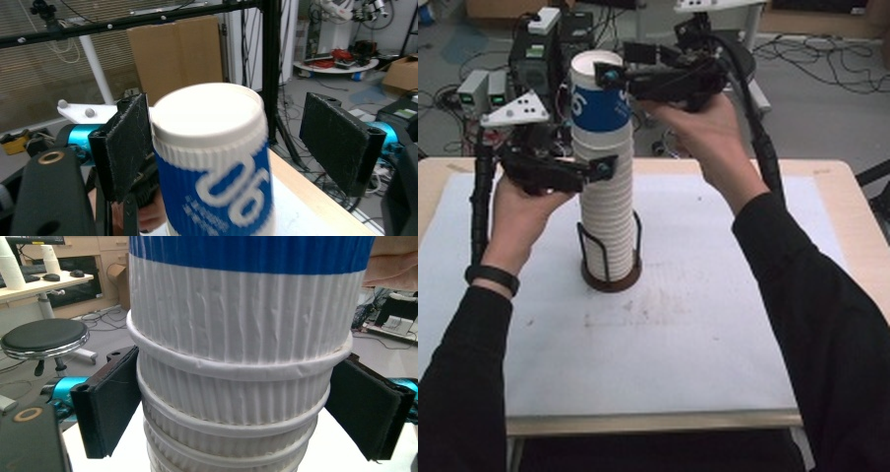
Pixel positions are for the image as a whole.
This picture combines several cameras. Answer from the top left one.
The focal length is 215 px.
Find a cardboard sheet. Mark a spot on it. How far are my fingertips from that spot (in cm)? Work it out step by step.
Where the fingertips would meet: at (226, 130), depth ≈ 11.2 cm
Cardboard sheet: at (177, 54), depth ≈ 175.5 cm
Ahead = object depth − fingertip depth = 175.5 − 11.2 = 164.3 cm
Right of the fingertips ≈ -26.3 cm
Down from the fingertips ≈ -52.5 cm
Total distance = √(ahead² + right² + down²) = √(164.3² + (-26.3)² + (-52.5)²) = 174.5 cm
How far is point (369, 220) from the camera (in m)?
1.126
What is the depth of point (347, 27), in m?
2.560
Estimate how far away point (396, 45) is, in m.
2.621
